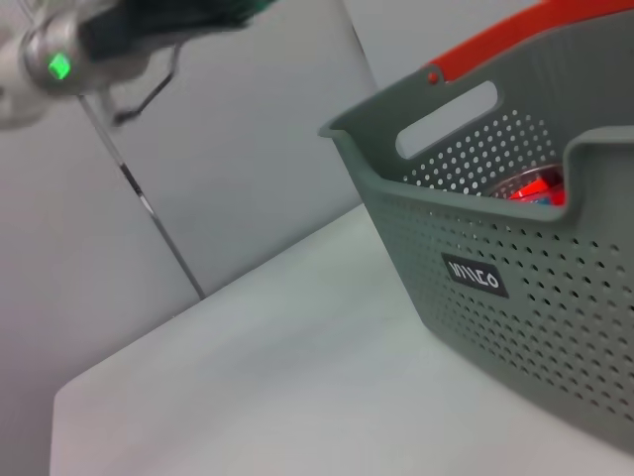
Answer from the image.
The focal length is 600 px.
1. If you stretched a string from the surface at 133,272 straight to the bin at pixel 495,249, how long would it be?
In the real scene, the surface at 133,272 and the bin at pixel 495,249 are separated by 0.641 metres, point to point.
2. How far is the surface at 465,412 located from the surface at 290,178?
The segment joining the surface at 465,412 and the surface at 290,178 has a length of 0.540 metres.
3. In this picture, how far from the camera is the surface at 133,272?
From the look of it, the surface at 133,272 is 0.845 metres from the camera.
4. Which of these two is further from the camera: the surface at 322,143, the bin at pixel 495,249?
Depth comparison of the surface at 322,143 and the bin at pixel 495,249: the farther is the surface at 322,143.
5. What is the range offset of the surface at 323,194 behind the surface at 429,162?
Behind the surface at 429,162, at a greater camera distance, sits the surface at 323,194, by 0.387 metres.
